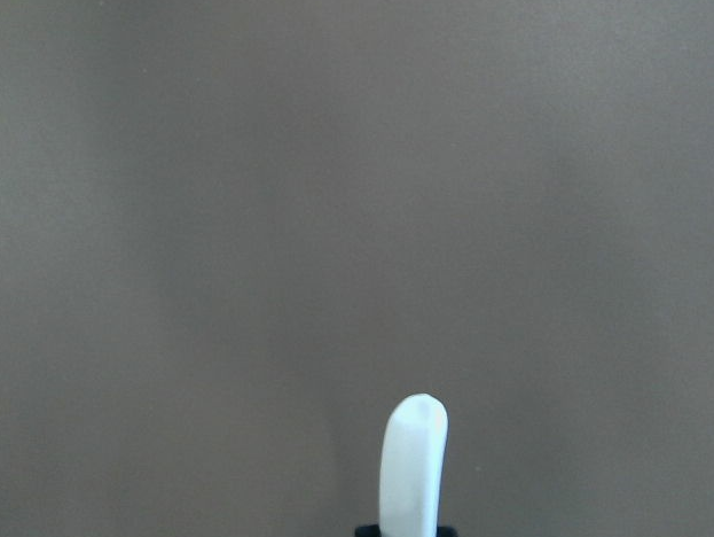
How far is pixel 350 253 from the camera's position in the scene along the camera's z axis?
26.4 cm

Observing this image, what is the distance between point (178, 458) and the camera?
280 mm

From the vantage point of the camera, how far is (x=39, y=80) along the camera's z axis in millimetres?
337

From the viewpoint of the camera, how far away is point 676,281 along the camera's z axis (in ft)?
0.725

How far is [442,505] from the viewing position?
9.40 inches

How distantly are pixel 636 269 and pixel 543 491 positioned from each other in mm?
103

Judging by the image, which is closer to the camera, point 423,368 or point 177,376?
point 423,368

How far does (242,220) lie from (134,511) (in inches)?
6.54

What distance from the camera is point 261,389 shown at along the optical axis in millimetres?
270

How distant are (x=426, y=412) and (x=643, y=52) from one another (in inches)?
7.56

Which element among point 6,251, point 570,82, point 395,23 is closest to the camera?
point 570,82

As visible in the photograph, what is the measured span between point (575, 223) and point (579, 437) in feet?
0.304

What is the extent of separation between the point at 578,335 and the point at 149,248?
0.746ft

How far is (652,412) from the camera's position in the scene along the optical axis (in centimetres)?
21.8

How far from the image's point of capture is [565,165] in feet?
0.783

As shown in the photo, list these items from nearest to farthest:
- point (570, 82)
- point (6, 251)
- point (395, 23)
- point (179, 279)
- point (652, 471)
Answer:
point (652, 471)
point (570, 82)
point (395, 23)
point (179, 279)
point (6, 251)

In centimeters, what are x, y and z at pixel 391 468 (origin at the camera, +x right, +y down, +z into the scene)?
(1.0, 5.7, 15.0)

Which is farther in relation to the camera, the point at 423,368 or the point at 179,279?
the point at 179,279

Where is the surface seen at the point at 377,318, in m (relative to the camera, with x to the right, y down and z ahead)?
(0.010, 0.024, 0.257)

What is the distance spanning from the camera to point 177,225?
0.968 feet

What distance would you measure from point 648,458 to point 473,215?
4.96 inches

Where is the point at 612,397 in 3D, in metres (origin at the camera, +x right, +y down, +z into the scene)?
(0.108, 0.055, 0.223)

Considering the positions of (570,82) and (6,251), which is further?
(6,251)
